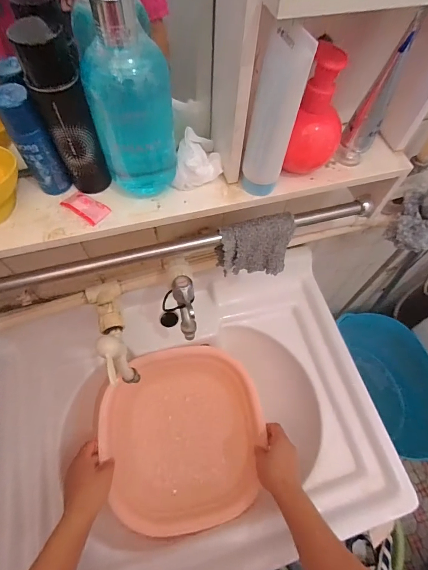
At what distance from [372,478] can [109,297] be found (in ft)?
1.670

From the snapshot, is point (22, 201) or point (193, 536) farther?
point (193, 536)

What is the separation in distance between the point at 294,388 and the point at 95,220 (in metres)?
0.472

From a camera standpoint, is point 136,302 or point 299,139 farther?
point 136,302

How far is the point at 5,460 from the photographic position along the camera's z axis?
1.603ft

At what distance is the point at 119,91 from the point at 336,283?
33.32 inches

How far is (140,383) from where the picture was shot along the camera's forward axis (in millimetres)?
625

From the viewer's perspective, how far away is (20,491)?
0.479m

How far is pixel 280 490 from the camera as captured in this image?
44.0 centimetres

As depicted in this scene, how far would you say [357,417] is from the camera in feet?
1.816

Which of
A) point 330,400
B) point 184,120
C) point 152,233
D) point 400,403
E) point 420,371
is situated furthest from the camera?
point 400,403

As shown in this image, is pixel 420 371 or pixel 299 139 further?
pixel 420 371

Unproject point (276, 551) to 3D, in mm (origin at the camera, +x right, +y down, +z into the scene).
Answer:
(92, 392, 476)

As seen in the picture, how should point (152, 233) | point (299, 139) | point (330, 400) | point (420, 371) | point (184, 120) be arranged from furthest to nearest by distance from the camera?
point (420, 371) > point (330, 400) > point (152, 233) > point (184, 120) > point (299, 139)

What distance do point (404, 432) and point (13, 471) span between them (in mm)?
1344

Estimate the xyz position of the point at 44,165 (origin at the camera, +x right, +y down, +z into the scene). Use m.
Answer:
(-0.158, -0.111, 0.302)

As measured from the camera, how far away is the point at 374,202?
1.432ft

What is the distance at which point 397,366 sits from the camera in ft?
4.182

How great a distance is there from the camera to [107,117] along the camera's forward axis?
0.259 meters

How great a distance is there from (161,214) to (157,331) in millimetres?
327

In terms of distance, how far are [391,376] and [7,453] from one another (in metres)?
1.318

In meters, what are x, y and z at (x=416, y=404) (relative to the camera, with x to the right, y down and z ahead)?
(0.746, 0.440, 1.196)

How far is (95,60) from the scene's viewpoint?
0.230 m
